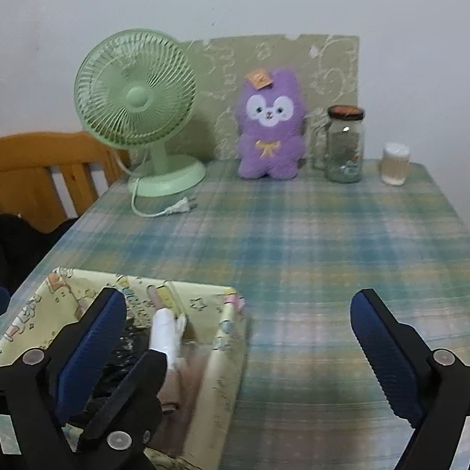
Tell me the width of the purple plush toy at (269, 114) in the real world. (Unit: centimetres) Just the number.
Answer: 12.7
How far does the purple plush toy at (269, 114) lie from the point of view of this shot? (Unit: centimetres) Just the number.
Answer: 57.5
